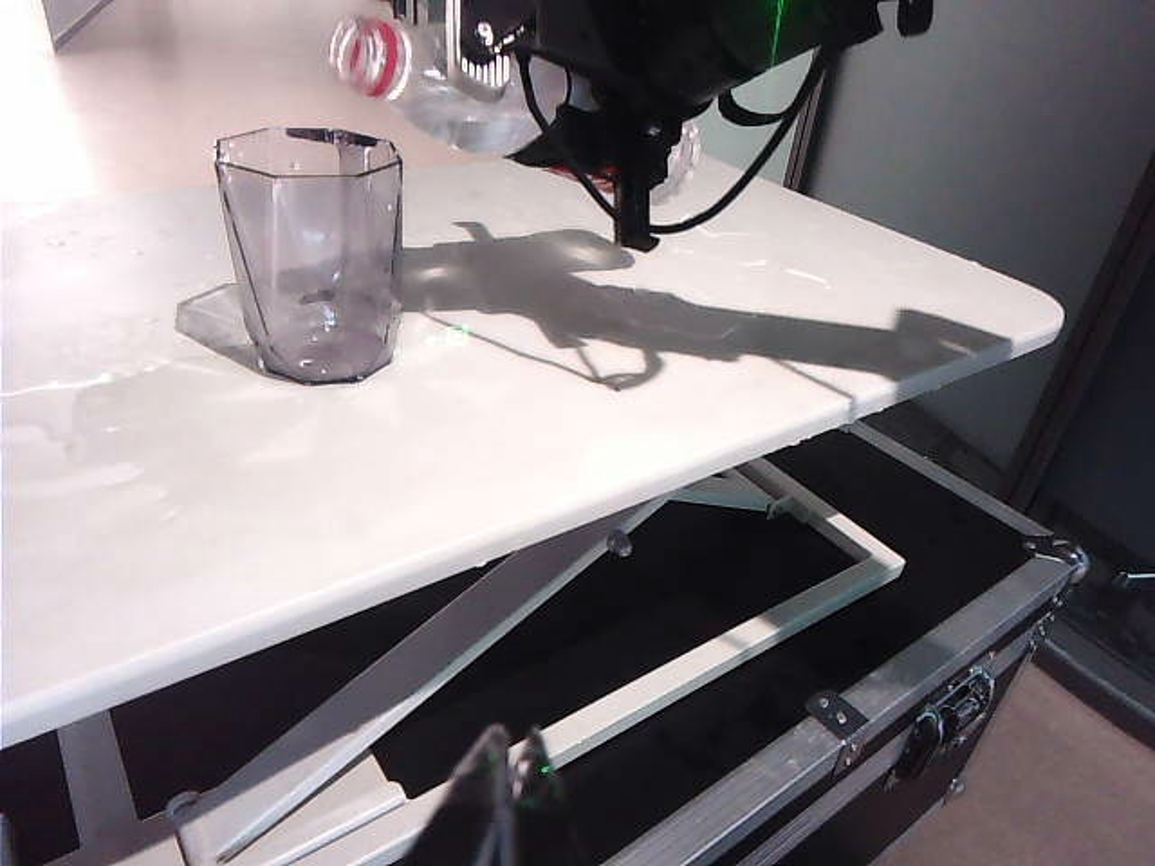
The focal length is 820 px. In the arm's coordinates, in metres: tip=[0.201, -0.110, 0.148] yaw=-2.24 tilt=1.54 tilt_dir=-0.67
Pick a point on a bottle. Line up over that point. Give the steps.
Bottle: pixel (435, 82)
Where the gripper would land: below the picture
Offset right in the picture ≈ -0.071 m
Offset up in the picture ≈ 0.353 m
Picture right, in the arm's axes = (cos(yaw), sin(yaw)) = (cos(-2.24), sin(-2.24)) = (-0.620, -0.784)
Picture up, in the arm's axes = (-sin(yaw), cos(yaw)) = (0.784, -0.620)
Move = offset right × picture right + offset up × picture up = -0.071 × (-0.620, -0.784) + 0.353 × (0.784, -0.620) = (0.321, -0.163) m
Target = tip + move = (0.201, -0.110) + (0.321, -0.163) = (0.522, -0.273) m
Length of the move = √(0.321² + (-0.163)²) = 0.360 m
Lined up already (within 0.02 m)? 0.360 ≥ 0.02, so no
